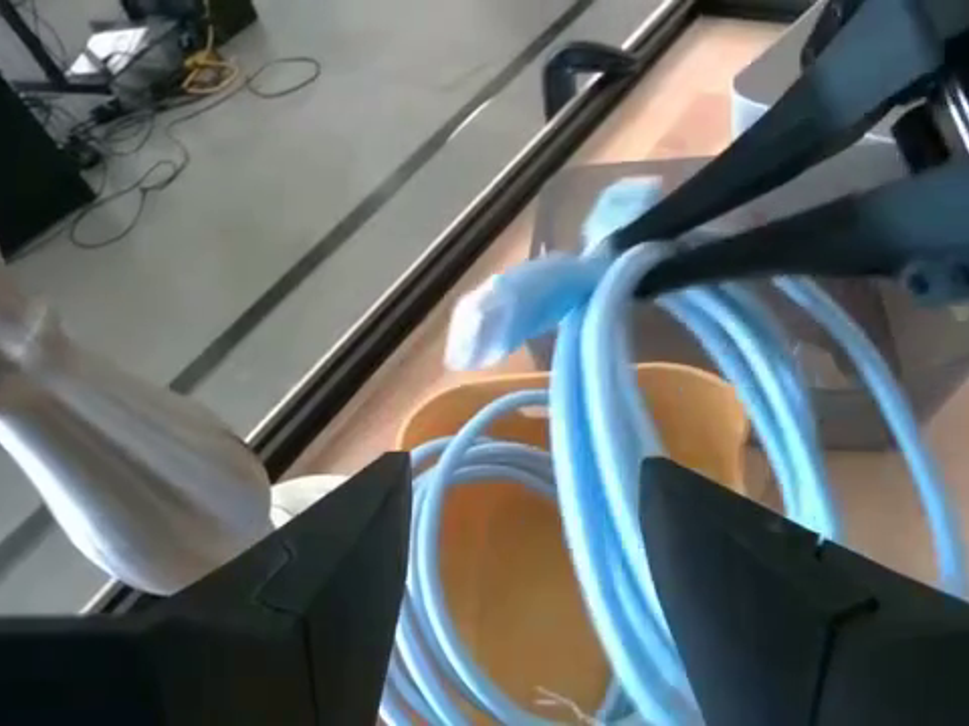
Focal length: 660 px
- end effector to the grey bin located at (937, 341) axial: 21cm.
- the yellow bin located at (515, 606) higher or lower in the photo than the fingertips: Lower.
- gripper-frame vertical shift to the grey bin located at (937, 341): Down 4cm.
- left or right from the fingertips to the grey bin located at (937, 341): Right.
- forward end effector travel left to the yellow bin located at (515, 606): 15cm.
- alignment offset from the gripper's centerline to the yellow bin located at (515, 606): Right 1cm, down 15cm.
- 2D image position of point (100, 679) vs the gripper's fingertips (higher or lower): Lower.
